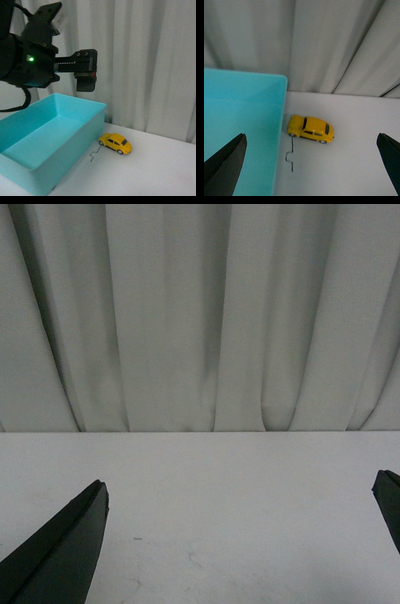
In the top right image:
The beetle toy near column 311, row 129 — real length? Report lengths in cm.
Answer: 10.4 cm
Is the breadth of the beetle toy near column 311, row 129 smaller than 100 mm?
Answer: Yes
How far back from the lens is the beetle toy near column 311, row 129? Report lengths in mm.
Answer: 344 mm
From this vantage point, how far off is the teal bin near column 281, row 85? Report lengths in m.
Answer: 0.355 m
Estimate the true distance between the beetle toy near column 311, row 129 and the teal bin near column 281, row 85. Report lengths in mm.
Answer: 113 mm
